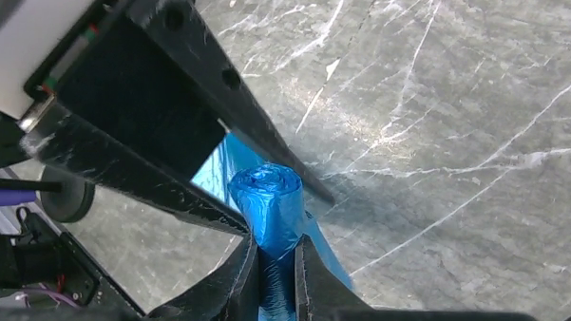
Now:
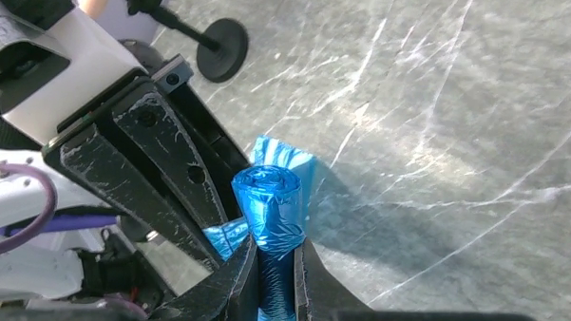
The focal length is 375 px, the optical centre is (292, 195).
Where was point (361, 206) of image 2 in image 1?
[332, 175]
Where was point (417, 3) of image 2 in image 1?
out of view
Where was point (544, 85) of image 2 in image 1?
[533, 42]
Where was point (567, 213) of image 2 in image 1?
[554, 178]
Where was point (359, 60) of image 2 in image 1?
[329, 10]
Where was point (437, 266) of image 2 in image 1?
[416, 239]
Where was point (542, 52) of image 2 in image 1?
[530, 5]
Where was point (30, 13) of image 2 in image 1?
moved
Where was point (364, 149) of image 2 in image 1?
[335, 111]
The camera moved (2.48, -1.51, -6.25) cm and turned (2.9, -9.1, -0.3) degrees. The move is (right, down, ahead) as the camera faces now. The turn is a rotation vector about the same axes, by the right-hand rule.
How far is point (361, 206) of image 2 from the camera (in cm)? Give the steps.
In image 1: (332, 175)
Lens distortion: small
Without the rotation = (332, 175) rotated by (-2.9, 9.1, 0.3) degrees = (394, 194)
Shift in x = 394 - 361 = 33 px
Pixels from centre = 394 - 292 = 102 px
Depth = (focal length * move right - pixels from centre * move ahead) / shift = (375 * 2.48 - 102 * (-6.25)) / 33 = (930 - (-637.5)) / 33 = 1567.5 / 33 = 47.5 cm
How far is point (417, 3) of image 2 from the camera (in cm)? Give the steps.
In image 1: out of view, so can't triangulate
Estimated depth ~ 46.8 cm
